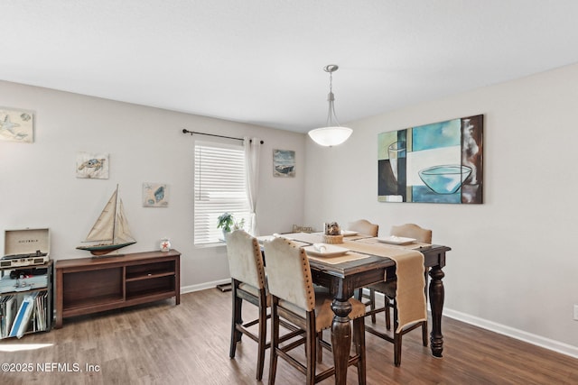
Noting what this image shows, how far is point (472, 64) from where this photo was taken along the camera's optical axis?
2602mm

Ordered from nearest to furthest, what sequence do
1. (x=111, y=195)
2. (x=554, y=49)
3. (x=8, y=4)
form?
(x=8, y=4), (x=554, y=49), (x=111, y=195)

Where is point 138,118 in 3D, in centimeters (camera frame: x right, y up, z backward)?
(-190, 93, -378)

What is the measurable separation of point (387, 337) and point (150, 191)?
3.19 m

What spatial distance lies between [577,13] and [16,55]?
4089 millimetres

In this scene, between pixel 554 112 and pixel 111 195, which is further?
pixel 111 195

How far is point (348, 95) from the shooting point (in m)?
3.38

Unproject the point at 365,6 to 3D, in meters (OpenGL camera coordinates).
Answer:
(0.46, 1.13, -1.82)

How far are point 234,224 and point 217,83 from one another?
2.10m

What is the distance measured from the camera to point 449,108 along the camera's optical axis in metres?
3.39

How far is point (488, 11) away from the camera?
6.11 ft

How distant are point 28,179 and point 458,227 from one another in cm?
464

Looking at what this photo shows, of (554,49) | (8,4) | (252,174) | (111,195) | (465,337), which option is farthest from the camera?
(252,174)

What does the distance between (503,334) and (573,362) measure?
528 millimetres

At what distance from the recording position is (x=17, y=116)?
308 cm

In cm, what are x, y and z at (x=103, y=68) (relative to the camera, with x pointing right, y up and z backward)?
(-168, 112, -272)

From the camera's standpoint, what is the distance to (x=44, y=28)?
2.06 m

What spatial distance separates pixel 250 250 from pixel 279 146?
9.97 ft

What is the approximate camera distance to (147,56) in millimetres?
2475

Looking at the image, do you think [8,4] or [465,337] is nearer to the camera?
[8,4]

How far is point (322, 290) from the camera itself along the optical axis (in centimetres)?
237

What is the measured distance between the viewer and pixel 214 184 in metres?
4.42

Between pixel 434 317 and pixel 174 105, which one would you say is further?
pixel 174 105
